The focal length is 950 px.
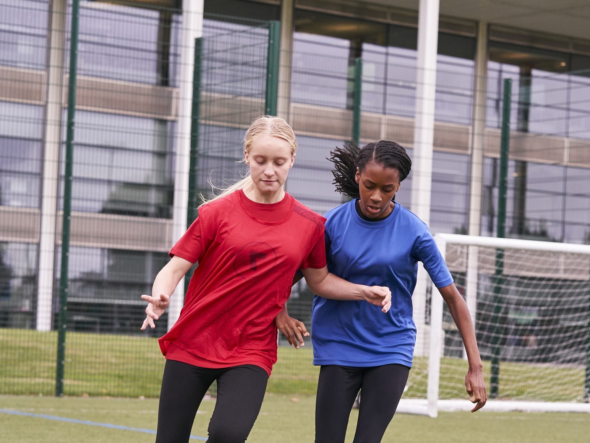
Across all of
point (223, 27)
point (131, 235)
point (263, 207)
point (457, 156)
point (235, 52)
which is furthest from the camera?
point (457, 156)

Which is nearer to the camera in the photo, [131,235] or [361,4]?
[131,235]

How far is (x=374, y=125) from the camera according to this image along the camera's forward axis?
73.2 feet

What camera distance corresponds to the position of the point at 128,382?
10.2 m

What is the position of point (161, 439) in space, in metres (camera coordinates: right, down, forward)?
(-0.50, 0.82, 3.63)

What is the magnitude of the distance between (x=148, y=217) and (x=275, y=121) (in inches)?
328

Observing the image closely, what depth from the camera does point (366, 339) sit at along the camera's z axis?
398cm

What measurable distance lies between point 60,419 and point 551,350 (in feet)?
23.2

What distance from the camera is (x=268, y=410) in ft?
29.3

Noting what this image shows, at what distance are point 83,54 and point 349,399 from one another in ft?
25.0

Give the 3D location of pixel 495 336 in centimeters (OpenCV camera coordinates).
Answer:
(248, 142, 1171)

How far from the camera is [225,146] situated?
988 centimetres

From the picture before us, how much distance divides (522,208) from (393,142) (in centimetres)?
1411

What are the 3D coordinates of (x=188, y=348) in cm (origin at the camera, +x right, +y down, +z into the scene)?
(-40, 48, 365)

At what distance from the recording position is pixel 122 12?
407 inches

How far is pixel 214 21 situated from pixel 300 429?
792 cm

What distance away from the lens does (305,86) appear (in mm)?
20785

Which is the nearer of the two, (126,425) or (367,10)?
(126,425)

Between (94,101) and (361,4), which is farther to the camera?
(361,4)

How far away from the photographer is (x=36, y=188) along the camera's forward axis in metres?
11.9

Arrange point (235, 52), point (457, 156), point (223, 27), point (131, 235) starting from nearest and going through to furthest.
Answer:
point (235, 52) < point (131, 235) < point (223, 27) < point (457, 156)

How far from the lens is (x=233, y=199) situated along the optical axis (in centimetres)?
378

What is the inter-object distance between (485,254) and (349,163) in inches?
265
